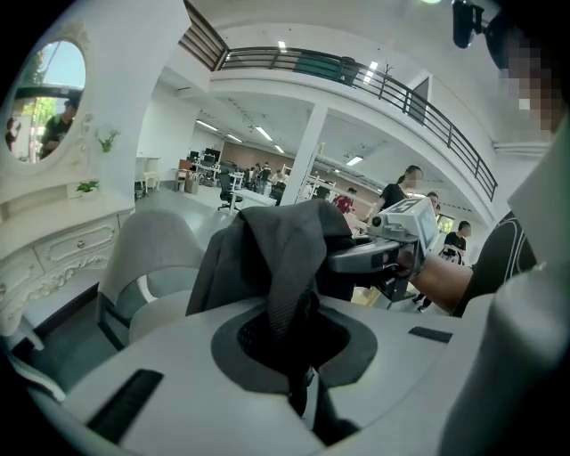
How far is the spot at <291, 196> from me, looking through this camera (cm)?
Approx. 219.0 centimeters

the spot at <385, 117> or the spot at <194, 249> nearer to camera
The spot at <194, 249>

Quick one: depth of the spot at <398, 232> (cm)?
Approx. 14.8 centimeters

Can you tell how far the spot at <373, 224> is from the camera (cm)?
Approx. 19.7 centimeters

For this image, determine the depth of the spot at <339, 302>. [cm]
Approx. 8.3 centimeters

What is the distance between the camera and the spot at <388, 234> (cm)?
Approx. 16.3 centimeters

Please compute the straight-line distance between the spot at <194, 249> and the spot at <291, 196>. [cm]
Approx. 184.2 centimeters

